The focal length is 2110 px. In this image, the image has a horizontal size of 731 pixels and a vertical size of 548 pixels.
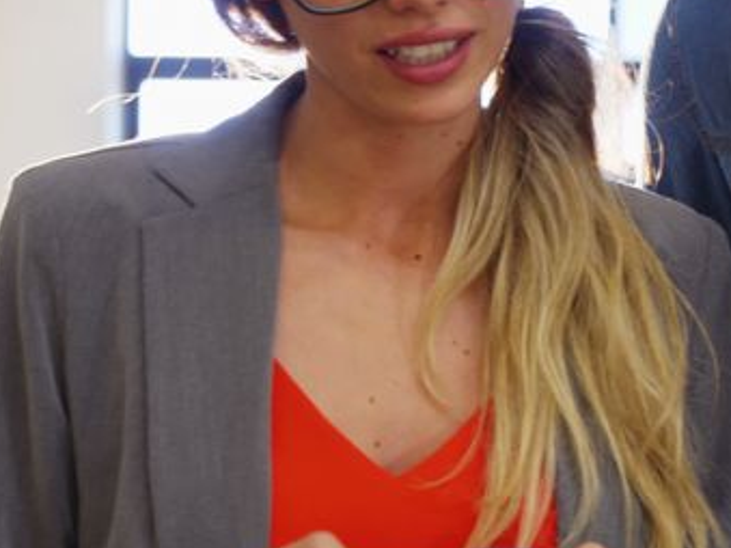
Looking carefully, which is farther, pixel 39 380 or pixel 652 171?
pixel 652 171

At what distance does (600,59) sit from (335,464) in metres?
0.39

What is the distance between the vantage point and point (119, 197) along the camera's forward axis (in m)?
1.41

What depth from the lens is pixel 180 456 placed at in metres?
1.32

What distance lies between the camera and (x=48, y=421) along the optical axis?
1.35 metres

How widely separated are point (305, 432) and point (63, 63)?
6.59 metres

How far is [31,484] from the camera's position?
1.37 metres

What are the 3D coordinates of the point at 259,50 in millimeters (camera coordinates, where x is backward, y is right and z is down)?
(-1540, -76, -161)

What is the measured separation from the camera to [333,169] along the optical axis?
149 cm

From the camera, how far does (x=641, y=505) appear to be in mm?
1375

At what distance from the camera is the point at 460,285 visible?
144 centimetres

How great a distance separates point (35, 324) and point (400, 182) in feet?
0.92

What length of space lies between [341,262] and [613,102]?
0.24 meters

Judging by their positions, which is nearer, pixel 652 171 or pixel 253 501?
pixel 253 501

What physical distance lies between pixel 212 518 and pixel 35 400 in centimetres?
14

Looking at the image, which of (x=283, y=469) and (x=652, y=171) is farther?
(x=652, y=171)

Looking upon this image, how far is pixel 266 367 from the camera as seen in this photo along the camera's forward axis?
4.44ft

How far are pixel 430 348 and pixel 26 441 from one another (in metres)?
0.27

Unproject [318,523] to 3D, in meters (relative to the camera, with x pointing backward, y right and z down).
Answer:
(-1.34, -0.03, 0.16)

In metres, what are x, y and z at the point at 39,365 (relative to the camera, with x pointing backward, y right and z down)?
(-1.35, -0.20, 0.06)

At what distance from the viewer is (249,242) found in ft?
4.63
